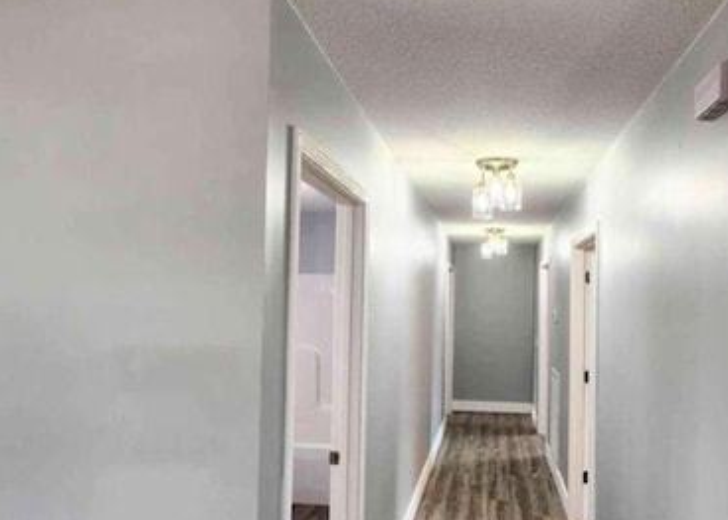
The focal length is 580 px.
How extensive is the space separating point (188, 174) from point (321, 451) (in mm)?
3230

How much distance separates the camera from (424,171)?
134 inches

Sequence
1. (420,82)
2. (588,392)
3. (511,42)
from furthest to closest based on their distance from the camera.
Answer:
1. (588,392)
2. (420,82)
3. (511,42)

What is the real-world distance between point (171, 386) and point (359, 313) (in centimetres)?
103

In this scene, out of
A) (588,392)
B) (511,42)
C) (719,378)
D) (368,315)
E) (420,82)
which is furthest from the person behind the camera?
(588,392)

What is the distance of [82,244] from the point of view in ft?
5.00

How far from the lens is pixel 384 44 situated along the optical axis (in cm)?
178

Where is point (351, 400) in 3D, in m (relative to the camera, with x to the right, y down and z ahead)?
(-0.04, 0.57, 2.32)

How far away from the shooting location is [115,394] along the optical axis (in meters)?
1.48

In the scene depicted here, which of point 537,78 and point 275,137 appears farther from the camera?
point 537,78

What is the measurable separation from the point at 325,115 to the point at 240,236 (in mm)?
647

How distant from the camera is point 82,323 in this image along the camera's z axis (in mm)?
1506

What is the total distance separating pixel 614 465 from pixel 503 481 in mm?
2395

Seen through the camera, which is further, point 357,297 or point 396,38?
point 357,297

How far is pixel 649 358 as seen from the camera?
77.0 inches

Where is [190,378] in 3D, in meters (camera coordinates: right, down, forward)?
(-0.41, 0.29, 1.44)

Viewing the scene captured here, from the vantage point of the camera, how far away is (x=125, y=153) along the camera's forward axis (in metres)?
1.52

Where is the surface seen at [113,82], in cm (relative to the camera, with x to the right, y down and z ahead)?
(-60, -43, 153)

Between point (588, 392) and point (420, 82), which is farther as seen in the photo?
point (588, 392)

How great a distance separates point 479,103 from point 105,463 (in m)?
1.70

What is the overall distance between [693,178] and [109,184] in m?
1.58

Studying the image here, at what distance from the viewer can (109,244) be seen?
1.51 m

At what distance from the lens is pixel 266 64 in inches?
57.8
